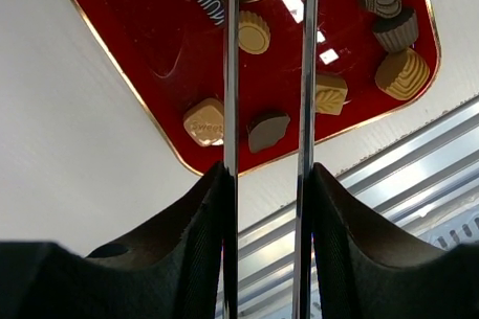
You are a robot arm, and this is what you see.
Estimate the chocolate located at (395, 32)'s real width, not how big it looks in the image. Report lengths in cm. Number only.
2.3
